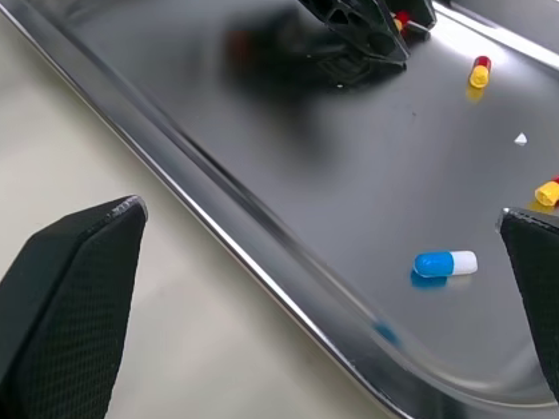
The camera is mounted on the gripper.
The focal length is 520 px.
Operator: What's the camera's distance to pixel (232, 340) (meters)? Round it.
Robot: Maybe 0.15 meters.
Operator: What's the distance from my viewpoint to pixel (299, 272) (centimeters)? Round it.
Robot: Close to 14 centimeters.
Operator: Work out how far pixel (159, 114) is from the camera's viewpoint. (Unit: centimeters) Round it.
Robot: It's roughly 21 centimeters from the lens.
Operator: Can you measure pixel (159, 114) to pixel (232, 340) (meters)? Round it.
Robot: Just about 0.10 meters.
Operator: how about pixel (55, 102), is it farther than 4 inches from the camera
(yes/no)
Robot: yes
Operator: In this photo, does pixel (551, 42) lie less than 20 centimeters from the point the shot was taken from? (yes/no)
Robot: no
